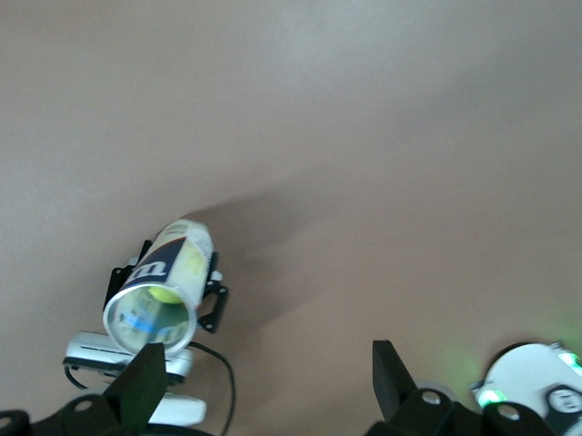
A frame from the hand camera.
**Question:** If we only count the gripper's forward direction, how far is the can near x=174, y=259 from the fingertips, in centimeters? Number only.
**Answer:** 19.2

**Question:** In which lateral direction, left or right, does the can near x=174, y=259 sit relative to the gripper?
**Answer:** left

